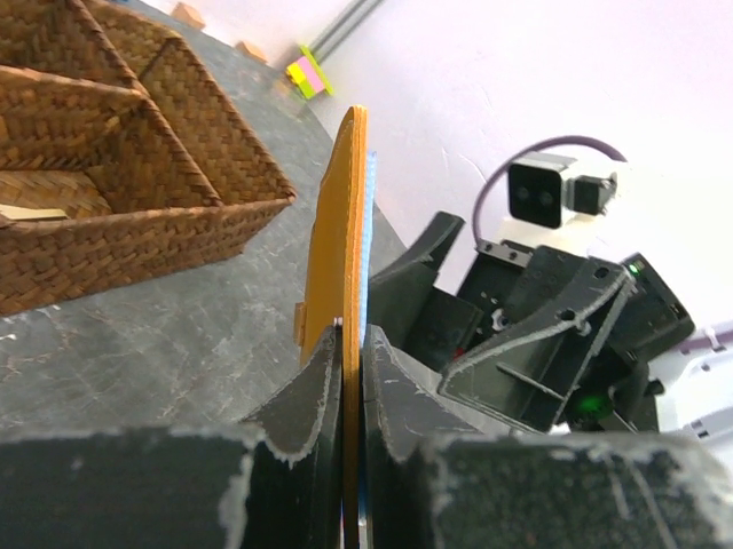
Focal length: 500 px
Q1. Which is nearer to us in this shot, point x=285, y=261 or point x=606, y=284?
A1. point x=606, y=284

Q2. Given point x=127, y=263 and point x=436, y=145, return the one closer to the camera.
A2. point x=127, y=263

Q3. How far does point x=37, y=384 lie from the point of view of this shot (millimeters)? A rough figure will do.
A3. approx. 240 mm

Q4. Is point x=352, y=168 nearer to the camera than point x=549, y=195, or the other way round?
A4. point x=352, y=168

